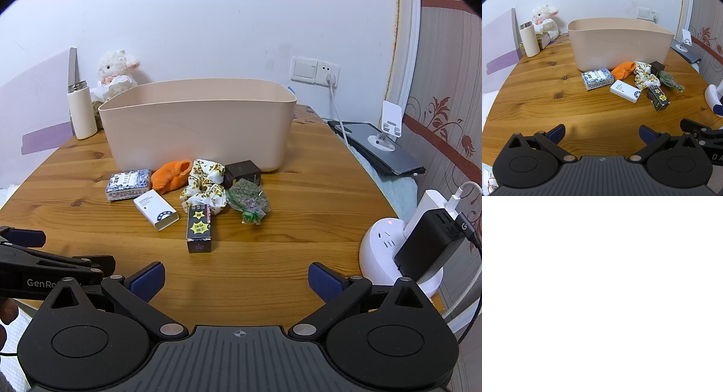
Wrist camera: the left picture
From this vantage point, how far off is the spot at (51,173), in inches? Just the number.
13.8
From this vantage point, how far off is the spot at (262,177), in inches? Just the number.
13.4
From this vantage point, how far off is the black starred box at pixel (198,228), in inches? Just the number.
9.0
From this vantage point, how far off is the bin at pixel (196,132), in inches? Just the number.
11.0
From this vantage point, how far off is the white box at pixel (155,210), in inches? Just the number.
10.2
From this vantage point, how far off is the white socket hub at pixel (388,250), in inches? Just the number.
7.8
